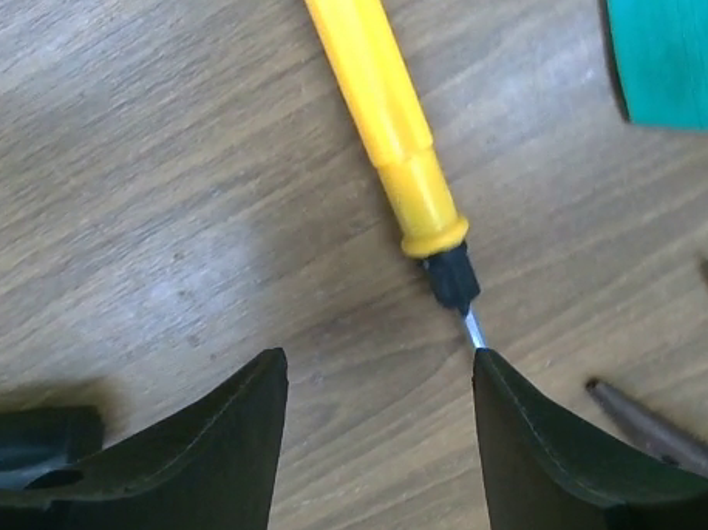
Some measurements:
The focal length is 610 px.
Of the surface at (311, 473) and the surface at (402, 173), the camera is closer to the surface at (402, 173).
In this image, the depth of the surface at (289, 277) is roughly 177 mm.
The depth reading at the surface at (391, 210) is 172 mm.
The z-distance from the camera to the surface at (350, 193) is 170 mm.
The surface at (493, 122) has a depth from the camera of 165 mm.
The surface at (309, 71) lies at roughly 160 mm from the camera.
